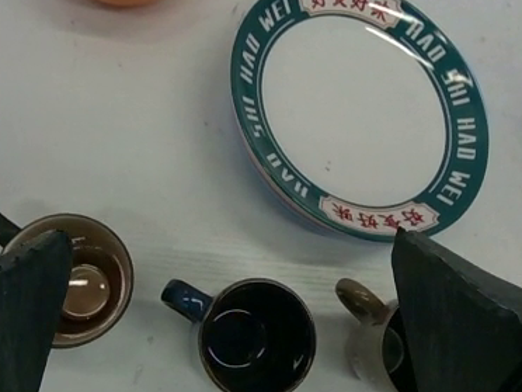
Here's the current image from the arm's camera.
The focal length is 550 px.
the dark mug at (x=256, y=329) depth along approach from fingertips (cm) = 8.5
